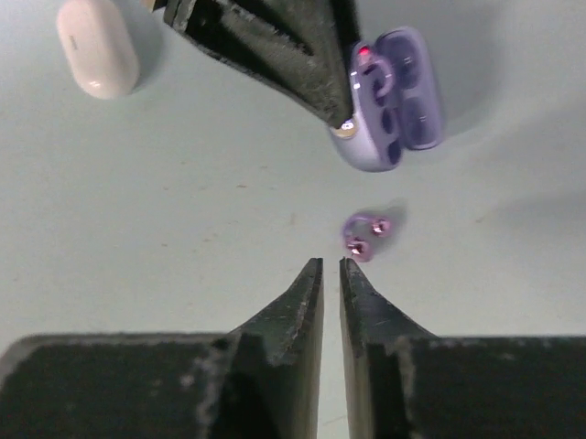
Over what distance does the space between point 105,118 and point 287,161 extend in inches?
4.98

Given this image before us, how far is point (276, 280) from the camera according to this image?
239 mm

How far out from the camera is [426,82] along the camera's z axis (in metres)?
0.184

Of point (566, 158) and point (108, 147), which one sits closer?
point (566, 158)

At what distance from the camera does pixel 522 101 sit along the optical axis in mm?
209

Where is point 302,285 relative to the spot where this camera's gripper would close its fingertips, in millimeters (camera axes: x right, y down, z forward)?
(-12, 1, -36)

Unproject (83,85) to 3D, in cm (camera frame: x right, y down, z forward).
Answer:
(-12.7, -8.2, 25.3)

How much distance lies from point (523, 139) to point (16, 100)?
1.076 feet

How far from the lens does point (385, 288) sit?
22.4 centimetres

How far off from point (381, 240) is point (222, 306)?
10.5cm

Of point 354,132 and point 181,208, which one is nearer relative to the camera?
point 354,132

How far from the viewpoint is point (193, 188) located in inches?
10.01

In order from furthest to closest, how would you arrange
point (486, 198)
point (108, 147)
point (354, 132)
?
point (108, 147), point (486, 198), point (354, 132)

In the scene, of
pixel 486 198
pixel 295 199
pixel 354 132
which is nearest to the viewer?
pixel 354 132

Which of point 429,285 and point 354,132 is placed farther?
point 429,285

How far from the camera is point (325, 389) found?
0.230m

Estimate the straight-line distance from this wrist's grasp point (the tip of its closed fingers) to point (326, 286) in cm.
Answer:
8.7

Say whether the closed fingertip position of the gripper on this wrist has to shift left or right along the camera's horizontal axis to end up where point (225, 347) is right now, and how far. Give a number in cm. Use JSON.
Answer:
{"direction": "left", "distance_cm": 2.1}

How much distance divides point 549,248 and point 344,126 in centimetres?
13.3

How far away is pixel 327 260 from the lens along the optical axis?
0.763 feet

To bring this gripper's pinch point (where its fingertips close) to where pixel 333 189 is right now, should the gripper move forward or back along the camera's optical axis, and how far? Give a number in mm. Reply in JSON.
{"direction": "forward", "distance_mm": 84}

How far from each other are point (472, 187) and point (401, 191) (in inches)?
1.56

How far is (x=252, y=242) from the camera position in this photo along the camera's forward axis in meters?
0.244

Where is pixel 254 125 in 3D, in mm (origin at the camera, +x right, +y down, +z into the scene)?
(-23, -58, 246)

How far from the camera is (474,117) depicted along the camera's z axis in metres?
0.215

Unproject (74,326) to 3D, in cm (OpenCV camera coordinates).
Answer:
(-14.2, 7.0, 27.1)

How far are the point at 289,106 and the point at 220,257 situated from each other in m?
0.102
